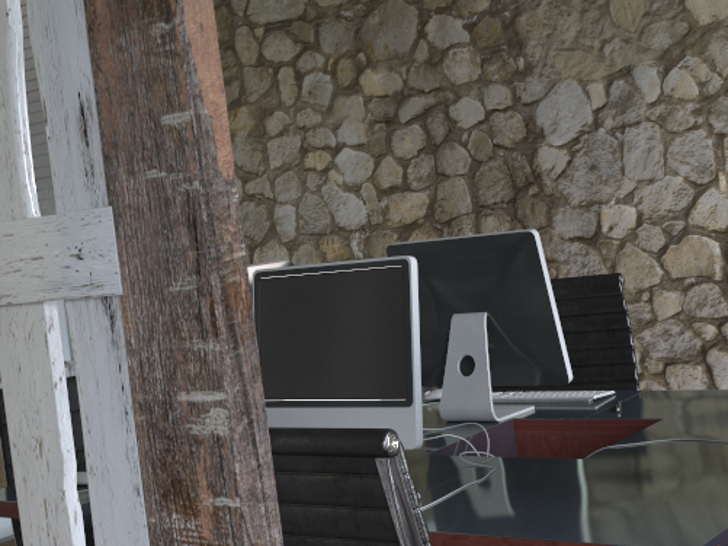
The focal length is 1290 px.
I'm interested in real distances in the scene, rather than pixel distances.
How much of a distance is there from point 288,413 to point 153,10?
1586 millimetres

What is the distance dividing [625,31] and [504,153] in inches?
25.5

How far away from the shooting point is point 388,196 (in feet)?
16.5

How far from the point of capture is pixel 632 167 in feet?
14.4

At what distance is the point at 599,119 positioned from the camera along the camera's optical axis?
443 cm

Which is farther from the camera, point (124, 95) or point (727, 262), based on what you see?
point (727, 262)

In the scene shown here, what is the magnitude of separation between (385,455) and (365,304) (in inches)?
41.5

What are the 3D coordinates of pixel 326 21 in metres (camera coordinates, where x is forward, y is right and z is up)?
(5.11, -0.15, 1.01)

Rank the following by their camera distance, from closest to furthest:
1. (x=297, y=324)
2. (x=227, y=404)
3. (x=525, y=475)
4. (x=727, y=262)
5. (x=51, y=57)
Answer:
(x=227, y=404) → (x=51, y=57) → (x=525, y=475) → (x=297, y=324) → (x=727, y=262)

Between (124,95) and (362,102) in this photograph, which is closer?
(124,95)

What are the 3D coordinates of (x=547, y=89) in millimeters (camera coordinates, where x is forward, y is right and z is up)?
(4533, 650, 651)

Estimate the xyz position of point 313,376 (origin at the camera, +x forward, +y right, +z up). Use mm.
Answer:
(3021, -118, -237)

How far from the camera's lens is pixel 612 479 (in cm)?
265

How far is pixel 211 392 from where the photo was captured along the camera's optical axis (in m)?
1.64

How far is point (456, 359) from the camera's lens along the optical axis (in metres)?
3.48

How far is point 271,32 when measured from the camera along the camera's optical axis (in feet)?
17.4

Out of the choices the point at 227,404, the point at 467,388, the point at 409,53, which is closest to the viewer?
the point at 227,404

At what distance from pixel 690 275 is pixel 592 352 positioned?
559 mm

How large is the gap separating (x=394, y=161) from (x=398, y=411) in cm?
225

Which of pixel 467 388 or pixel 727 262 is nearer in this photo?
pixel 467 388

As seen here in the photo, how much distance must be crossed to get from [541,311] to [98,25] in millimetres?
1920

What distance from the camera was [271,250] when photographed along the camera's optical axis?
544cm

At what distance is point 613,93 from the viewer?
4.38 metres
